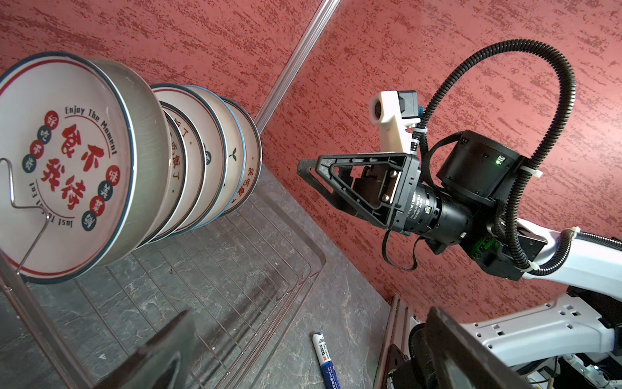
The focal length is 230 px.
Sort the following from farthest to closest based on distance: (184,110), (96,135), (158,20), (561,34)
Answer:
(561,34)
(158,20)
(184,110)
(96,135)

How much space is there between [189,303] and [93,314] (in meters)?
0.10

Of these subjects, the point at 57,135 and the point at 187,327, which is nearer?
the point at 187,327

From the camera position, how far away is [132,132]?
0.20 m

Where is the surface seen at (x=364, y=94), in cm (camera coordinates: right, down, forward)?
(16.8, -29.5, 73.1)

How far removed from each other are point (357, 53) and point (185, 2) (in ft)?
1.58

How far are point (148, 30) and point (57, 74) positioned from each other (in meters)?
0.32

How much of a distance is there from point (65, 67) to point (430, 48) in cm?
75.9

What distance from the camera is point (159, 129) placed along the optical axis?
21.7cm

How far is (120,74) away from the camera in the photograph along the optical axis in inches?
8.49

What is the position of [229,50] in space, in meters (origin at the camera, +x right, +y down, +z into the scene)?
(-0.217, -0.358, 0.610)

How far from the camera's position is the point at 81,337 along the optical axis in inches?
9.29

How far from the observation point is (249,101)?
31.29 inches

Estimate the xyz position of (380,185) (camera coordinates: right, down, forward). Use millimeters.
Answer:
(64, -8, 214)

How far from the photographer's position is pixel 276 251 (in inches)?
20.40

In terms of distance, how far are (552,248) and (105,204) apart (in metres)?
0.48

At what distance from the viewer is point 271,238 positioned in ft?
1.80

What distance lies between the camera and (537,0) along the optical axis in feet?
1.77

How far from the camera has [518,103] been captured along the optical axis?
0.57 m

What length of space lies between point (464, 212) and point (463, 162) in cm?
5.1

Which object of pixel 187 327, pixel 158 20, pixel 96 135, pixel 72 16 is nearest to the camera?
pixel 187 327

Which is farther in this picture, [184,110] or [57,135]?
[184,110]

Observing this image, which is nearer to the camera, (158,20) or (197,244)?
(197,244)
